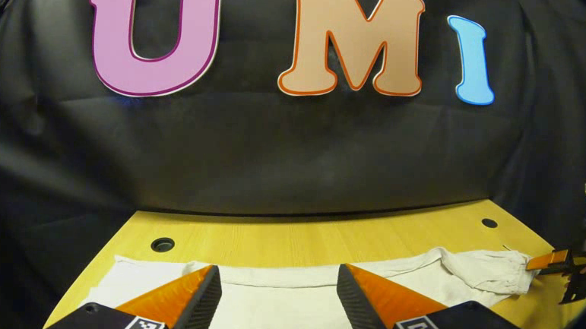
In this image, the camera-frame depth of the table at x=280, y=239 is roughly 48cm.
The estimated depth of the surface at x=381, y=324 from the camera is 8cm.
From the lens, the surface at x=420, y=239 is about 47cm away.
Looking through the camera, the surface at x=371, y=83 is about 43cm away.
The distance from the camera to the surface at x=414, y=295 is 10cm.
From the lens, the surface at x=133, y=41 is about 31cm away.
